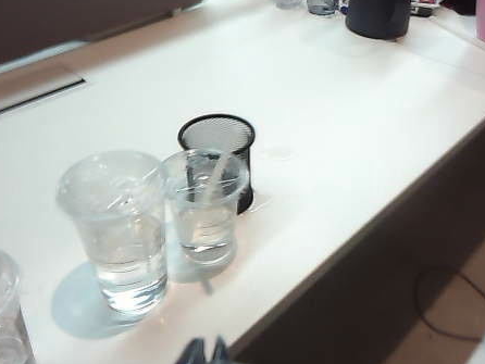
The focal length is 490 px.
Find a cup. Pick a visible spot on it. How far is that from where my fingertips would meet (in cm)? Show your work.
Where the fingertips would meet: at (207, 358), depth ≈ 9.5 cm
Cup: at (110, 195), depth ≈ 42.7 cm
Ahead = object depth - fingertip depth = 42.7 - 9.5 = 33.2 cm
Right of the fingertips ≈ -11.7 cm
Down from the fingertips ≈ -0.8 cm
Straight-line distance = √(ahead² + right² + down²) = √(33.2² + (-11.7)² + (-0.8)²) = 35.2 cm
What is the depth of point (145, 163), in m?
0.457
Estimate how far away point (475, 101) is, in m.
0.852
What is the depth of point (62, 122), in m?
0.789
